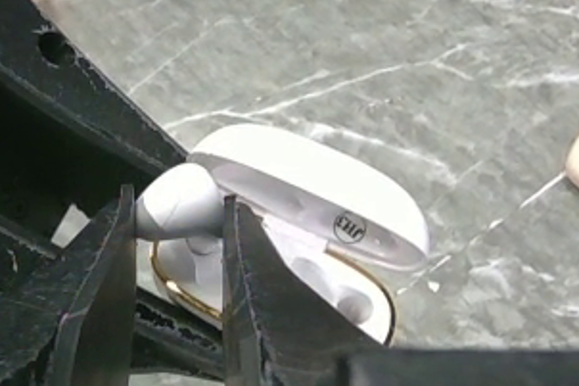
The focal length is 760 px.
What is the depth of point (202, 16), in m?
0.550
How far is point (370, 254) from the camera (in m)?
0.162
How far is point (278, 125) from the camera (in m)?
0.502
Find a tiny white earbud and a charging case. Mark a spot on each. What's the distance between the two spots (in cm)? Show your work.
Tiny white earbud: pixel (181, 206), depth ≈ 14.4 cm
Charging case: pixel (334, 216), depth ≈ 15.9 cm
Offset in the image plane ≈ 3.2 cm
Depth offset = 15.9 - 14.4 = 1.5 cm
Straight-line distance = √(offset in the image plane² + depth offset²) = √(3.2² + 1.5²) = 3.5 cm
